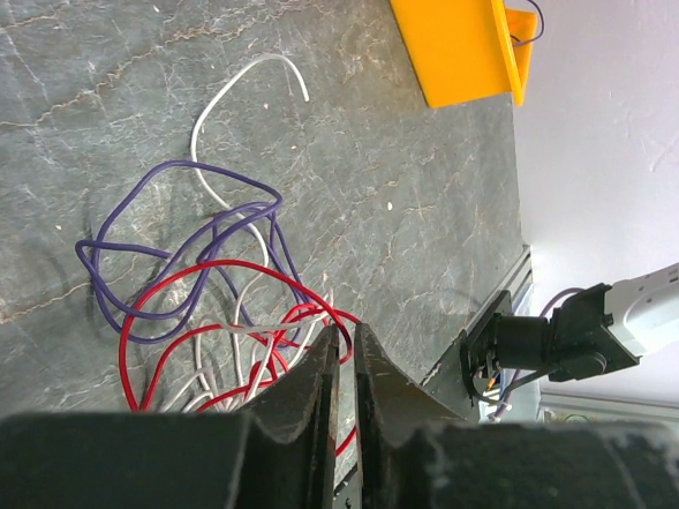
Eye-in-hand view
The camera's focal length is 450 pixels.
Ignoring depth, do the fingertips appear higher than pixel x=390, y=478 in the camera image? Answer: yes
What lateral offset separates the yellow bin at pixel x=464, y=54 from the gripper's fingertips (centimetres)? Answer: right 8.9 centimetres
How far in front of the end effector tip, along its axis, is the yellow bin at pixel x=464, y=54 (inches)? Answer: about 10.4 inches
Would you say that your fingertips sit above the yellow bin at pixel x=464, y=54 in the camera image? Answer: no
